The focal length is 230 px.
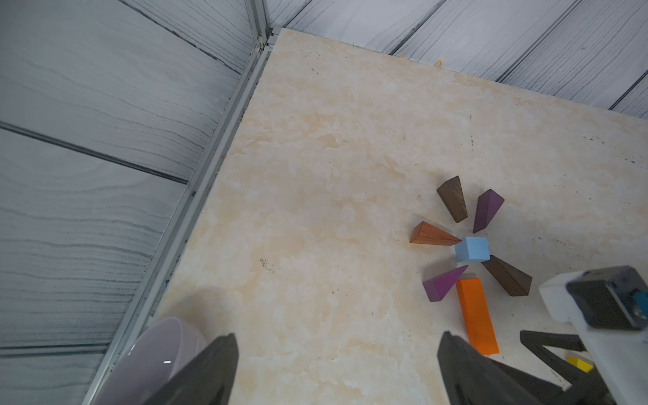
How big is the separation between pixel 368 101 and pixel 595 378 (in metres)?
0.42

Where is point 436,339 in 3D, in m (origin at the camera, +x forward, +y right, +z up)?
(0.298, 0.138, -0.153)

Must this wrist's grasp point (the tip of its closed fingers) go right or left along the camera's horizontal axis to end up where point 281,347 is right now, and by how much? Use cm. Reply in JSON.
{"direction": "left", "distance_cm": 6.3}

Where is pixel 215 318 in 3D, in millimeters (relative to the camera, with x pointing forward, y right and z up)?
(289, -148, -124)

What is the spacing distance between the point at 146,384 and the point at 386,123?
0.48 metres

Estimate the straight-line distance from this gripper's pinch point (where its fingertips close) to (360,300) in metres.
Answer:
0.22

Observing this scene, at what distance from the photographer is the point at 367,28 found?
1.404 feet

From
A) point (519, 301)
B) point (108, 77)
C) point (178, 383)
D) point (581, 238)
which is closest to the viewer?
point (178, 383)

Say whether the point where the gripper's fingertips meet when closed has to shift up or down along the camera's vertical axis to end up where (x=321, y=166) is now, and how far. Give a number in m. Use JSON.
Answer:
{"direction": "up", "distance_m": 0.123}

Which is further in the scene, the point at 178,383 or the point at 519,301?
the point at 519,301

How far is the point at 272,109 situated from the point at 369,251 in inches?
11.11

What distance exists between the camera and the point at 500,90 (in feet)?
1.48

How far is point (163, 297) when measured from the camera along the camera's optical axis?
0.29 metres

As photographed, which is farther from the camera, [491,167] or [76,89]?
[491,167]

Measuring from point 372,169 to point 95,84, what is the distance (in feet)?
1.14

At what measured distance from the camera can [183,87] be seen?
0.34 m

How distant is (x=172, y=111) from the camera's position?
333 mm

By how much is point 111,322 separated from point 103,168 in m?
0.19

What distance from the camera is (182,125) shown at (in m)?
0.35

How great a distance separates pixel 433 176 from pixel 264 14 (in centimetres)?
43.6

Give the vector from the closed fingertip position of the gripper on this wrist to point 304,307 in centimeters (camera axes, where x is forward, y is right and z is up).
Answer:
(20.4, -3.6, -6.4)

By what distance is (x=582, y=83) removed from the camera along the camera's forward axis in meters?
0.44

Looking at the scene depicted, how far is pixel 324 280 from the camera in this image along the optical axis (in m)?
0.31

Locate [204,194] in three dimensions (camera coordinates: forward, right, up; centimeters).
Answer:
(35.0, -19.8, 2.9)

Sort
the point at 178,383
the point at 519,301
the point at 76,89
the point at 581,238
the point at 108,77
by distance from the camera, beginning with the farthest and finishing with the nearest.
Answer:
the point at 581,238 → the point at 519,301 → the point at 108,77 → the point at 76,89 → the point at 178,383

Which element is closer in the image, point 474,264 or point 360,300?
point 360,300

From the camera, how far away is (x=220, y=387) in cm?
8.3
